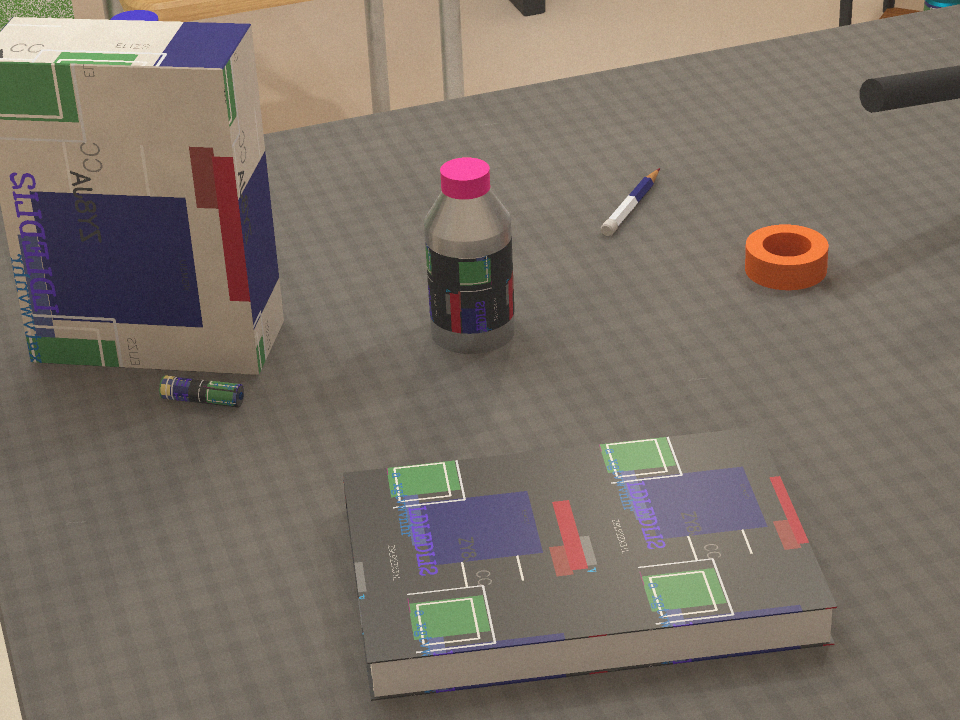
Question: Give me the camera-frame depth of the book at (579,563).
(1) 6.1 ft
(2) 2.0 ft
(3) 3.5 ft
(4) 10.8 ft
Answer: (3) 3.5 ft

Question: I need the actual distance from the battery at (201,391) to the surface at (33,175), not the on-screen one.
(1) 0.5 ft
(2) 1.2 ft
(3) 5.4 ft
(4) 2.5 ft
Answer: (1) 0.5 ft

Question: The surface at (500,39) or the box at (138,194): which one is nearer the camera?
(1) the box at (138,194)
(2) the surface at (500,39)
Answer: (1) the box at (138,194)

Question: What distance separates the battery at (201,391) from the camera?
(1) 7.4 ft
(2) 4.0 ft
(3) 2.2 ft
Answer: (2) 4.0 ft

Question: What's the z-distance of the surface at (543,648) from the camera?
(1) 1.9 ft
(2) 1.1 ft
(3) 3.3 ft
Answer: (3) 3.3 ft

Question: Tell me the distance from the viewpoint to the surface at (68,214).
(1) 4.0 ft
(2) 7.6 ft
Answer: (1) 4.0 ft

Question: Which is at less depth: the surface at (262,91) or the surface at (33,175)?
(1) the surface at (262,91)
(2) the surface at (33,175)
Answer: (2) the surface at (33,175)

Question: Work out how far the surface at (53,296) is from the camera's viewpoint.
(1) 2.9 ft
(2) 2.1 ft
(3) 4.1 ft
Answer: (3) 4.1 ft

